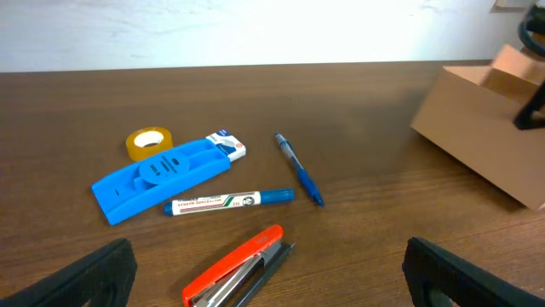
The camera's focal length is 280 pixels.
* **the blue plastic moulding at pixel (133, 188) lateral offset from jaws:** Left 6 inches.
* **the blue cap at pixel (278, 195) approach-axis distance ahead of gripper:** 7 inches.
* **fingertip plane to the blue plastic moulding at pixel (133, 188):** 7 inches.
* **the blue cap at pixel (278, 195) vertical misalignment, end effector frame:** Down 4 inches.
